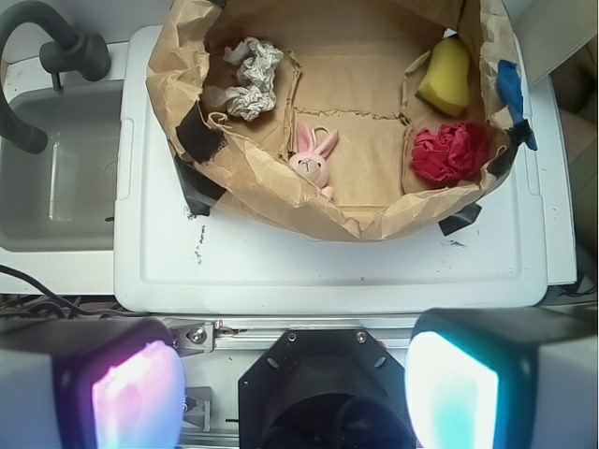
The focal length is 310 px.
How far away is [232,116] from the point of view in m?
0.294

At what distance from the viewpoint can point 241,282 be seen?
10.90 inches

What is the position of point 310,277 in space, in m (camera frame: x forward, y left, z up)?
(0.274, -0.022, -0.043)

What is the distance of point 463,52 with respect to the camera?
0.254 metres

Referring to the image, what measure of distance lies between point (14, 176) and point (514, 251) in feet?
1.798

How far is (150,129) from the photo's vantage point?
29.8 cm

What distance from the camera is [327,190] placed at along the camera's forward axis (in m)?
0.265

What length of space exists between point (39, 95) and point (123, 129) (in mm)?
144

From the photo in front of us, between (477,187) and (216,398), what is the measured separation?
0.269 m

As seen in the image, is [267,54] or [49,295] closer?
[267,54]

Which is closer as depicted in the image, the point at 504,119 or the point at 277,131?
the point at 504,119

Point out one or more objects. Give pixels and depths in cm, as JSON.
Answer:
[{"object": "white tabletop", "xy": [328, 271], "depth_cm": 27.4}, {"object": "grey-white paper wad", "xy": [248, 77], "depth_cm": 26.1}, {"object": "yellow sponge", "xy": [446, 77], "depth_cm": 25.9}, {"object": "pink plush bunny", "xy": [314, 159], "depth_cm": 26.0}, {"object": "red paper", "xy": [449, 152], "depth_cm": 24.6}, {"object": "sink", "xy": [56, 179], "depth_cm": 38.0}]

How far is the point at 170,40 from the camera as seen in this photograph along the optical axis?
0.196 meters

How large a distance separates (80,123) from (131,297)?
0.795 ft

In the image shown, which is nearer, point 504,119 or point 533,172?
point 504,119

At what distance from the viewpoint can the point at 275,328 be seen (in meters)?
0.272

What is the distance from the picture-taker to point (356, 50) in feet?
0.979

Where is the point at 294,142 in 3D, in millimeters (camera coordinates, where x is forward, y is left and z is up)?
(286, -8, 80)
